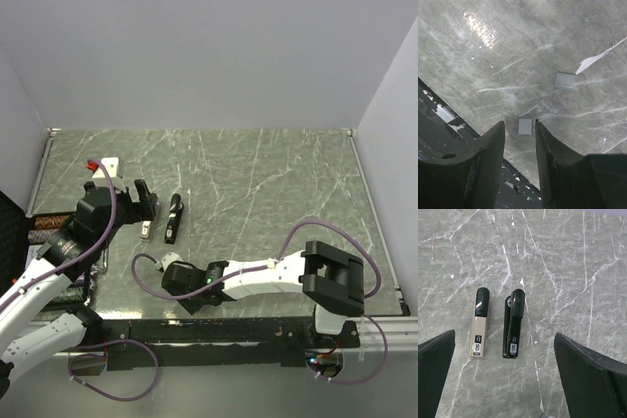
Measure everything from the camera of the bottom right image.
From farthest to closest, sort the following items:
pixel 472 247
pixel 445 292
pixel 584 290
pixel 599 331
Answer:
pixel 584 290, pixel 599 331, pixel 472 247, pixel 445 292

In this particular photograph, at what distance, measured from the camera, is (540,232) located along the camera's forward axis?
0.532m

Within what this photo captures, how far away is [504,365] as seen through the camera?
0.375m

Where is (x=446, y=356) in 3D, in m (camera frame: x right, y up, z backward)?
(-0.058, -0.033, -0.126)

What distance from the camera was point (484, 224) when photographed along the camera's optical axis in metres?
0.481

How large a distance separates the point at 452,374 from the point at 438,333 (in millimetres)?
91

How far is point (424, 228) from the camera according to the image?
424mm

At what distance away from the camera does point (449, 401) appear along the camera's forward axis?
0.323 meters

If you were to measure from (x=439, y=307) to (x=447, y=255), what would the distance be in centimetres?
14.1

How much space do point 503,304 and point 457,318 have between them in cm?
11.3

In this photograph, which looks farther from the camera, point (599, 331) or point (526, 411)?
point (599, 331)

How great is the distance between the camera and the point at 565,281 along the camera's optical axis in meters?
0.498

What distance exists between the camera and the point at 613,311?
514 mm

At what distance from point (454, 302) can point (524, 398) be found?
0.268 metres

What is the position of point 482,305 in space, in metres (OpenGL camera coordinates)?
(-0.082, 0.016, -0.344)

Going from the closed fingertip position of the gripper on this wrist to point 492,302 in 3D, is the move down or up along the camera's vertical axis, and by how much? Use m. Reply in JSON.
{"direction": "up", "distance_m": 0.046}

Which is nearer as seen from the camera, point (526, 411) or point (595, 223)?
point (526, 411)

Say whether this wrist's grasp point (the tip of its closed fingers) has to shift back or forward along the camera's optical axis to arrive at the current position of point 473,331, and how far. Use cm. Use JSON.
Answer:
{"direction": "forward", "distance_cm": 19.0}

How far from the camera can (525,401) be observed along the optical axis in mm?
364

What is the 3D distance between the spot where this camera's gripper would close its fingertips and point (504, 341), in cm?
23.3

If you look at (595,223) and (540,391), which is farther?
(595,223)

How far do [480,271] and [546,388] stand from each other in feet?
1.065

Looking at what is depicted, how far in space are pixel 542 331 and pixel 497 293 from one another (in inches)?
5.82

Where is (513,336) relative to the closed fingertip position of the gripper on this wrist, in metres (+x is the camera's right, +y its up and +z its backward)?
(-0.003, -0.029, -0.208)

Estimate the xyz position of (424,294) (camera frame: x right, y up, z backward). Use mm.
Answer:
(-223, 43, -372)

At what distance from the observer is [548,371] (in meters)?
0.400

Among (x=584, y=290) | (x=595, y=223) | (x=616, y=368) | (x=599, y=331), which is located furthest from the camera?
(x=595, y=223)
